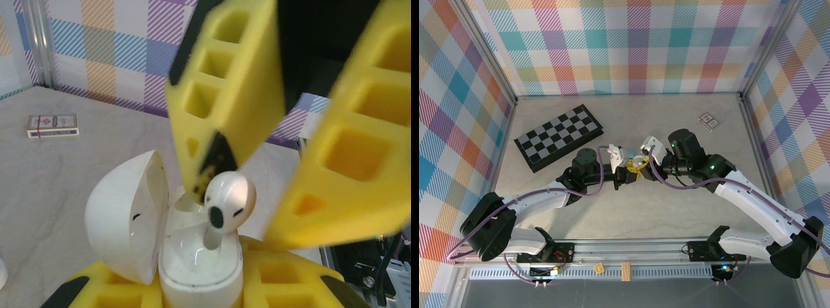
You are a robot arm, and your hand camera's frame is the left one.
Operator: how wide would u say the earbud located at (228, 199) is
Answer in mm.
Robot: 13 millimeters.
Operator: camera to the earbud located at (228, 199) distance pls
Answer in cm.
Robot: 5.9 centimeters.
